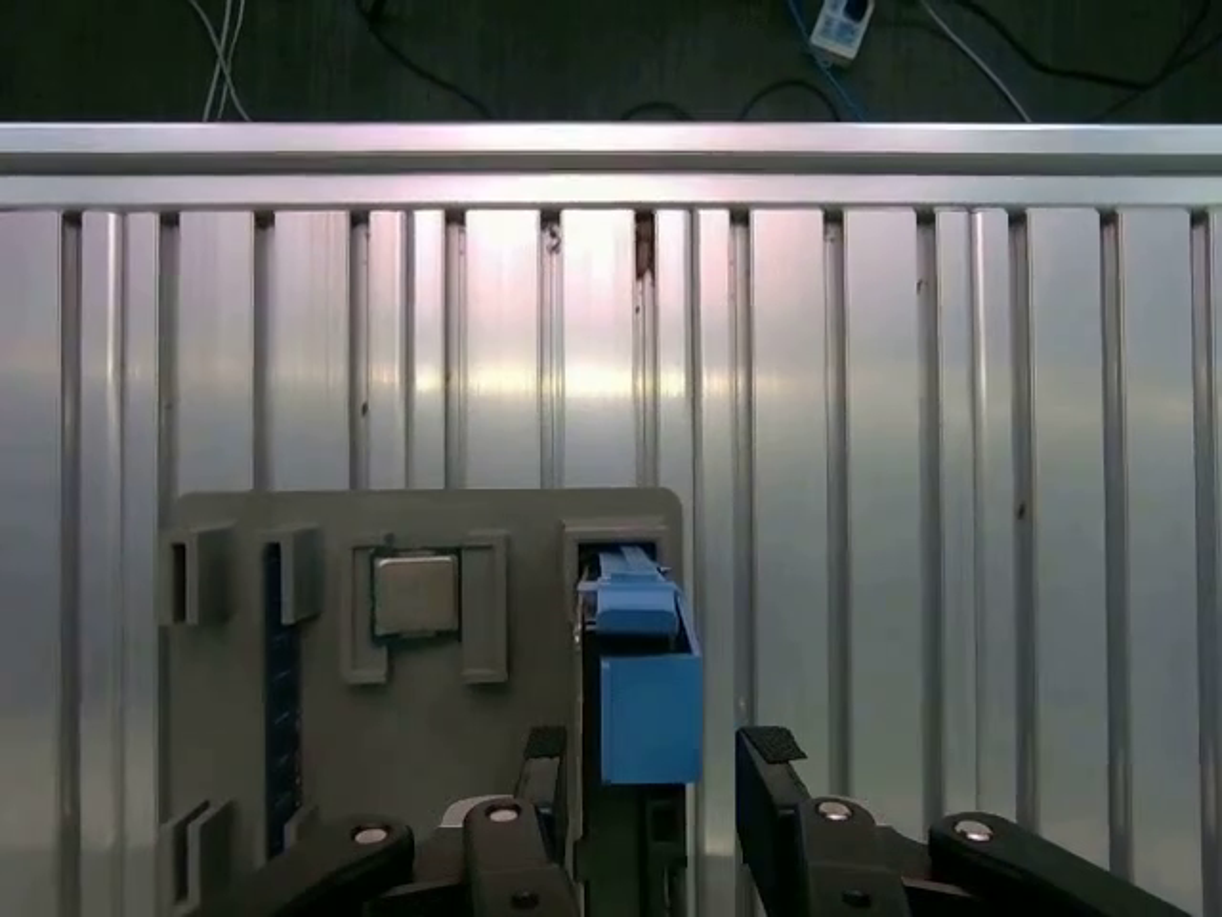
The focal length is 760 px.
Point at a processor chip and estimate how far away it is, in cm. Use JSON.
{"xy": [415, 595], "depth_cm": 29.6}
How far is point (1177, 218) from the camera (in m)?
0.323
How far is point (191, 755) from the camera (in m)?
0.303
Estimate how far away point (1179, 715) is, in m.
0.318
